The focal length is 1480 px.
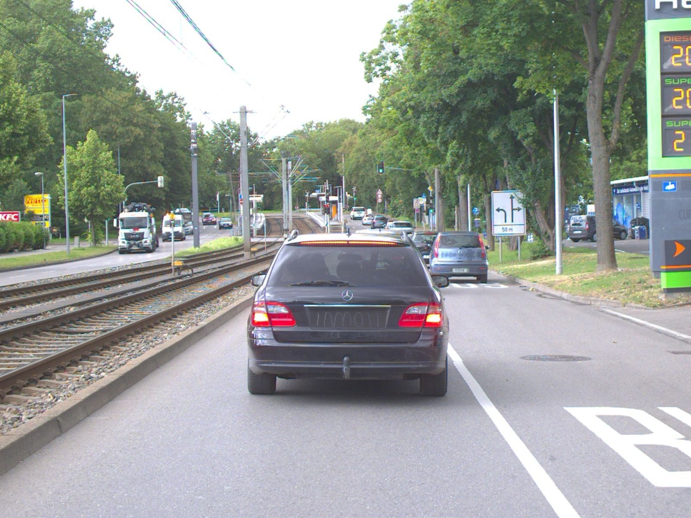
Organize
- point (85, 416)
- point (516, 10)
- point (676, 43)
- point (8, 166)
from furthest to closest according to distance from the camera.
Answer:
point (8, 166) > point (516, 10) > point (676, 43) > point (85, 416)

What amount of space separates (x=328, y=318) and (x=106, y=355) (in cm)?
537

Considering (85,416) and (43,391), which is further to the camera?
(43,391)

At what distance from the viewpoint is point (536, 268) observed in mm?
47119

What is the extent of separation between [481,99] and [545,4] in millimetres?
15270

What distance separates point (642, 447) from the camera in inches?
408

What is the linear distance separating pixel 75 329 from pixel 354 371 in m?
10.5

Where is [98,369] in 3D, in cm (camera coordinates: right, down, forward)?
(-251, 112, 1515)

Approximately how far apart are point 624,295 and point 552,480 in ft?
68.1

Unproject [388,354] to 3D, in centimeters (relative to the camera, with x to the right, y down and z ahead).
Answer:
(35, 77, 1205)

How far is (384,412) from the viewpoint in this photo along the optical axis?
12.2 meters

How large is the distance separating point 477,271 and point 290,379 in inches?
1137

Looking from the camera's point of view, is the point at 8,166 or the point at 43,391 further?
the point at 8,166

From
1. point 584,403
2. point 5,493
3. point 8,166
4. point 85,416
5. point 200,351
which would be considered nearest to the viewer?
point 5,493

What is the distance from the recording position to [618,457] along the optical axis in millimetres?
9946

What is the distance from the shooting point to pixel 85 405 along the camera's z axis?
1139 centimetres

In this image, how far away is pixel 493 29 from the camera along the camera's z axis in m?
35.2

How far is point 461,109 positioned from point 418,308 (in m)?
41.5

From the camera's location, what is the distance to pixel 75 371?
15.1m

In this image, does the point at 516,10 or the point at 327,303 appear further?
the point at 516,10

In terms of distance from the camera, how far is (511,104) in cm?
5333

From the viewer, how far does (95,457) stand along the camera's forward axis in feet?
32.0

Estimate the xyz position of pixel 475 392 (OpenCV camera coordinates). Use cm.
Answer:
(121, 124, 1382)
